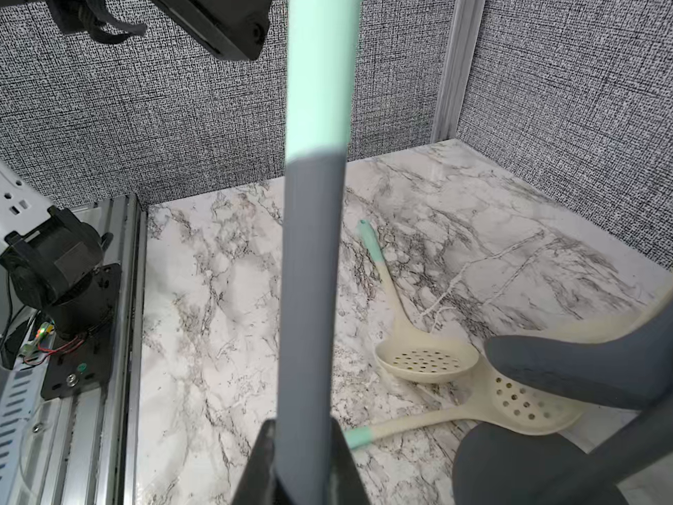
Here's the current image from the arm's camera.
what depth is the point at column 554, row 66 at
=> 64.9 centimeters
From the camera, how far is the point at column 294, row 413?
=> 7.7 centimeters
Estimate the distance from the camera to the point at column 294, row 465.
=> 7.7 centimeters
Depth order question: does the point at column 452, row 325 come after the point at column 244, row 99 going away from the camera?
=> no
